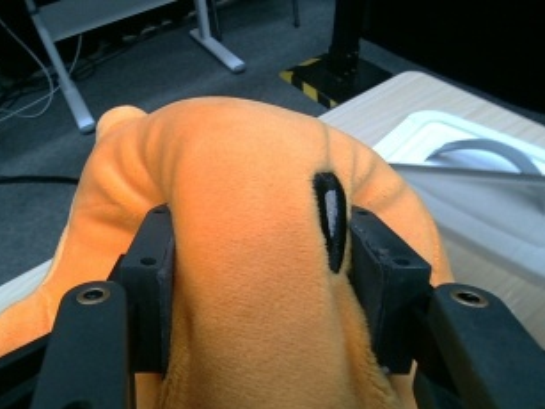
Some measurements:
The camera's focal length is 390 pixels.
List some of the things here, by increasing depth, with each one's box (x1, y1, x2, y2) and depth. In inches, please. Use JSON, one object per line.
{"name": "white metal table leg", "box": [27, 0, 96, 133], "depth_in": 65.2}
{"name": "white metal table leg", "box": [190, 0, 245, 73], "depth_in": 78.0}

